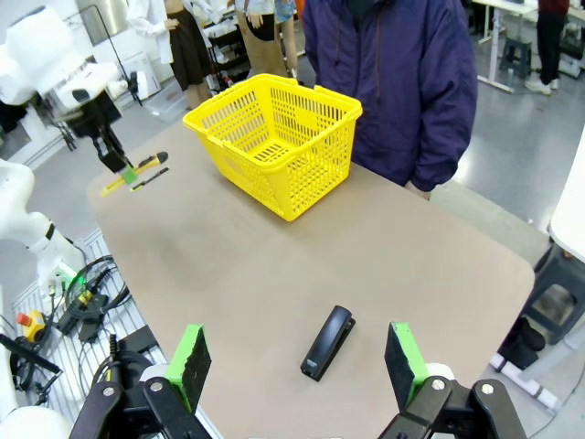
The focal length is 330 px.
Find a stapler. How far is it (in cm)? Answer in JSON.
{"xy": [329, 341], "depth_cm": 47.1}
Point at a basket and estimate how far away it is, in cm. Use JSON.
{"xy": [302, 175], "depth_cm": 61.8}
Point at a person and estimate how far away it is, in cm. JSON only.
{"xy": [393, 74], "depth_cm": 60.0}
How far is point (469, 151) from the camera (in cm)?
207.6
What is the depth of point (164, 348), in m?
0.560
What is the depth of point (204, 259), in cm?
68.4
